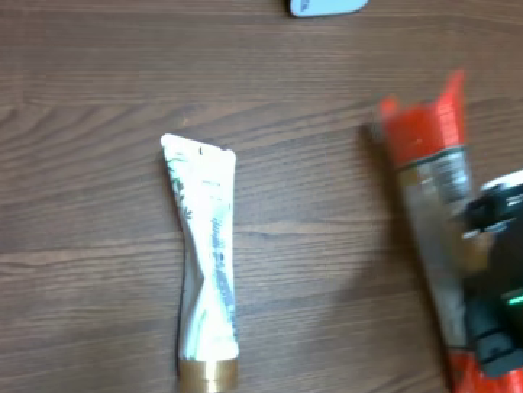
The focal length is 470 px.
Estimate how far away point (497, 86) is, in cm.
54.8
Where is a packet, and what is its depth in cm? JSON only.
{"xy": [200, 164], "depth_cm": 39.9}
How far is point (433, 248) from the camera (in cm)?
42.3
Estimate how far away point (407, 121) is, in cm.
42.3
